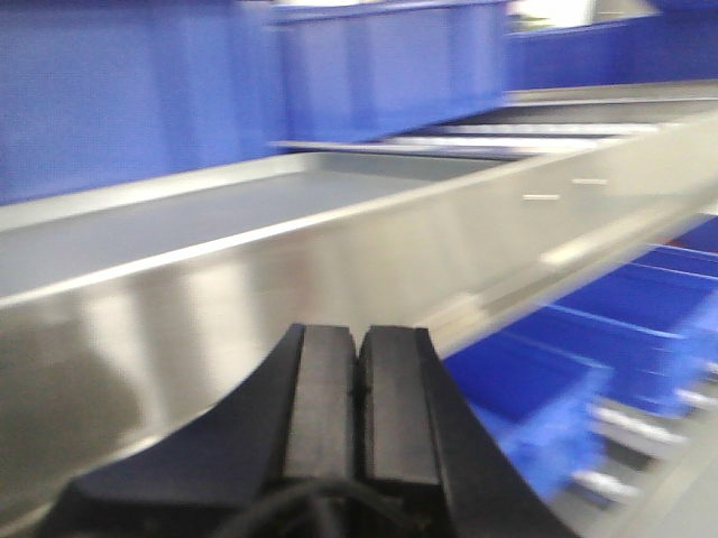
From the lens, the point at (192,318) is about 15 cm away.
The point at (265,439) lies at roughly 8 cm from the camera.
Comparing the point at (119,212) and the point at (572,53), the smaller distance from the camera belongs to the point at (119,212).
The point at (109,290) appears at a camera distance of 16 cm.
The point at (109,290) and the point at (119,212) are 29 cm apart.
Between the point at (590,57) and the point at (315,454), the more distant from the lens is the point at (590,57).
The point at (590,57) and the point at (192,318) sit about 107 cm from each other.
